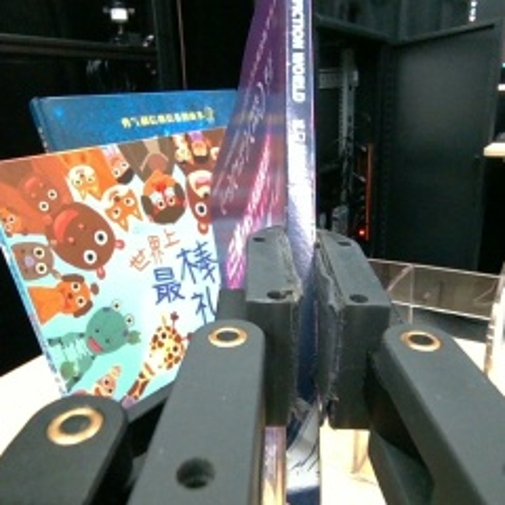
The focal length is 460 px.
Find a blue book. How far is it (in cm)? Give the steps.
Position in the image: (133, 110)
Opposite edges: (133, 93), (135, 140)
Span in pixels = √((135 − 133)² + (140 − 93)²) = 47 px
Physical span ≈ 3.8 cm
Depth = focal length × physical span ÷ span in pixels = 460 × 3.8 ÷ 47 = 37.2 cm
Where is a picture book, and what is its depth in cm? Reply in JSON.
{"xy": [110, 285], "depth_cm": 31.1}
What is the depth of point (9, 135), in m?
1.108
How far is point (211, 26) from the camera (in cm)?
139.8
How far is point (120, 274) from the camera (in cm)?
31.9
